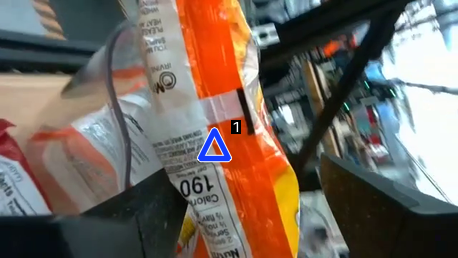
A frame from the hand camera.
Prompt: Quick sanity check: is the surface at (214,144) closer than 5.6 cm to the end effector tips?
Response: Yes

